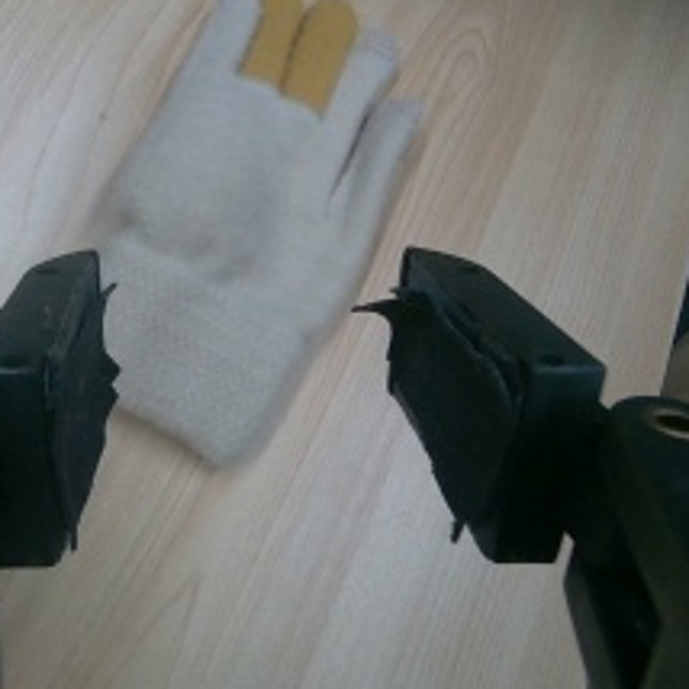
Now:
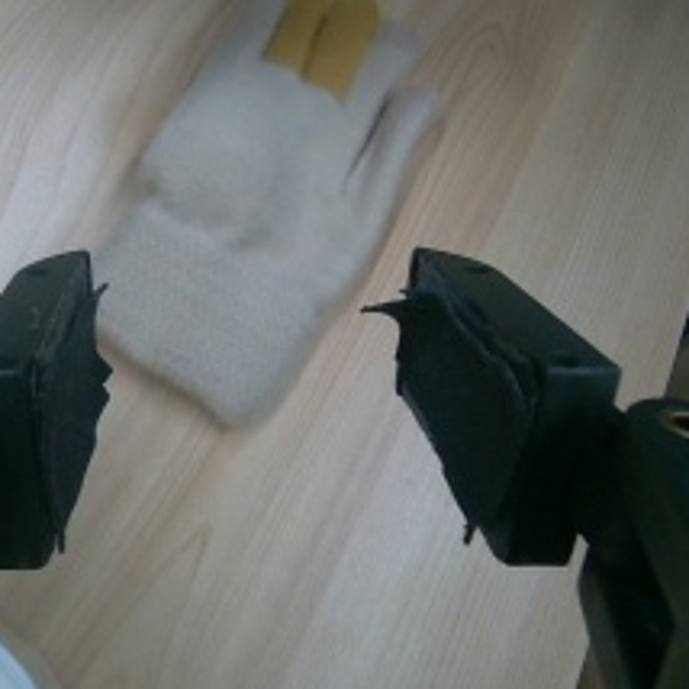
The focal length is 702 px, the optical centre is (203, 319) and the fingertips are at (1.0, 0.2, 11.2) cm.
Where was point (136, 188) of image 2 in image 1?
[111, 218]
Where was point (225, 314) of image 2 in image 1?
[209, 350]
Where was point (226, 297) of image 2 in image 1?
[210, 332]
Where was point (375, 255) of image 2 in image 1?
[361, 280]
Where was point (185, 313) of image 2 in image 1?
[167, 352]
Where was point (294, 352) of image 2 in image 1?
[282, 386]
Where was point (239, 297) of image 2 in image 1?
[223, 331]
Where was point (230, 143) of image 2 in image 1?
[208, 167]
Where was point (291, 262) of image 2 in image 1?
[275, 291]
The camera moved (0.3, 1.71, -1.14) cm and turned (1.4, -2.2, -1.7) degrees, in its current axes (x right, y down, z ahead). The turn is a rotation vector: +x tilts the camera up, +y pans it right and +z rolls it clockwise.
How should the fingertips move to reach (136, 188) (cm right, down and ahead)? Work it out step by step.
In image 1: (111, 218)
Lens distortion: small
Corrected for the turn = (111, 218) rotated by (-1.4, 2.2, 1.7) degrees = (141, 234)
Shift in y = 234 - 188 = 46 px
Pixels from centre = 234 - 319 = -85 px
Depth = (focal length * move down - pixels from centre * move ahead) / shift = (702 * 1.71 - (-85) * (-1.14)) / 46 = (1200.42 - 96.9) / 46 = 1103.52 / 46 = 24.0 cm
Right of the camera = (x - centre x) * depth / focal length = (136 - 203) * 24.0 / 702 = -2.3 cm
Down from the camera = (y - centre y) * depth / focal length = (188 - 319) * 24.0 / 702 = -4.5 cm
Offset = (right, down, depth) - fingertips = (-2.3, -4.5, 24.0) - (1.0, 0.2, 11.2) = (-3.3, -4.7, 12.8) cm
Between the fingers? no
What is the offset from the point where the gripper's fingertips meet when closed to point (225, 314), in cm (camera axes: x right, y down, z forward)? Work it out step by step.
In image 1: (209, 350)
Lens distortion: small
Corrected for the turn = (209, 350) rotated by (-1.4, 2.2, 1.7) degrees = (235, 368)
Shift in y = 368 - 314 = 54 px
Pixels from centre = 368 - 319 = 49 px
Depth = (focal length * move down - pixels from centre * move ahead) / shift = (702 * 1.71 - 49 * (-1.14)) / 54 = (1200.42 - (-55.86)) / 54 = 1256.28 / 54 = 23.3 cm
Right of the camera = (x - centre x) * depth / focal length = (225 - 203) * 23.3 / 702 = 0.7 cm
Down from the camera = (y - centre y) * depth / focal length = (314 - 319) * 23.3 / 702 = -0.2 cm
Offset = (right, down, depth) - fingertips = (0.7, -0.2, 23.3) - (1.0, 0.2, 11.2) = (-0.3, -0.4, 12.1) cm
Between the fingers? no
